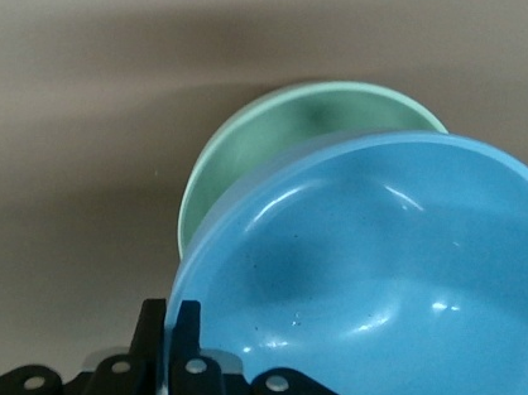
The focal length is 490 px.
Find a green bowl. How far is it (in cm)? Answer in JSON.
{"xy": [298, 121], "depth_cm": 23.5}
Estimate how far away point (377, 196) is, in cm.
17.6
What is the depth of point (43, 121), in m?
0.25
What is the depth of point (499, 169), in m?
0.15
